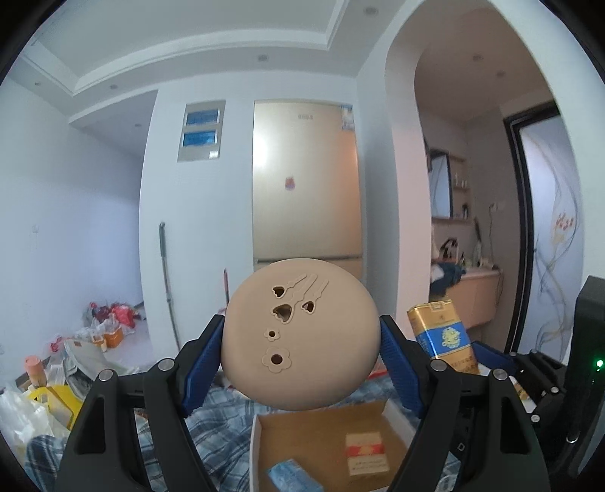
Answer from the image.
the box @ (265, 439) distance from viewpoint: 0.293 m
the fridge @ (306, 186) observed depth: 1.053 m
estimated depth of the point at (205, 382): 0.078 m
the point at (415, 319)/the point at (176, 300) farther from lens: the point at (176, 300)
the point at (461, 313) depth: 1.308 m
